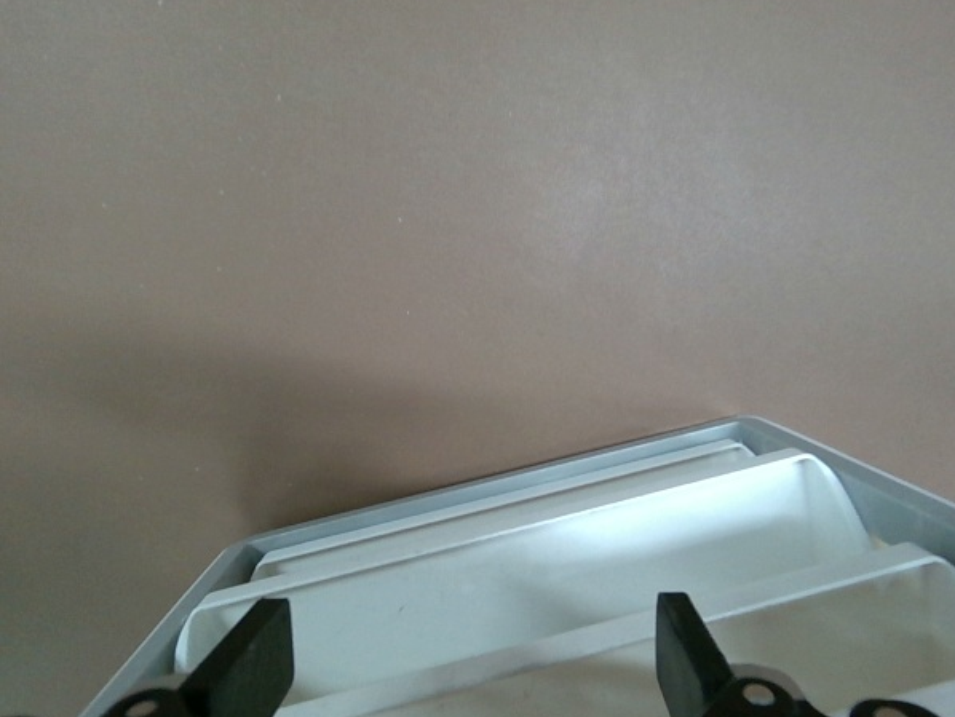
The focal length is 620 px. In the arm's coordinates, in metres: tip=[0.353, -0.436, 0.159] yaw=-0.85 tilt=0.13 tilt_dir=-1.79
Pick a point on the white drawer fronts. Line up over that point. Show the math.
White drawer fronts: pixel (527, 578)
Spot straight below the gripper: (471, 433)
Error right in the image: about 0.020 m
Error up in the image: about -0.032 m
Image right, in the arm's axes = (cos(yaw), sin(yaw)) = (cos(-0.85), sin(-0.85)) = (0.660, -0.751)
Image up, in the arm's axes = (-sin(yaw), cos(yaw)) = (0.751, 0.660)
Move = error right * image right + error up * image up = 0.020 * (0.660, -0.751) + (-0.032) * (0.751, 0.660) = (-0.011, -0.036) m
New position = tip + move = (0.353, -0.436) + (-0.011, -0.036) = (0.342, -0.472) m
Distance to move = sqrt((-0.011)^2 + (-0.036)^2) = 0.038 m
Already lined up (within 0.02 m)? 0.038 >= 0.02, so no
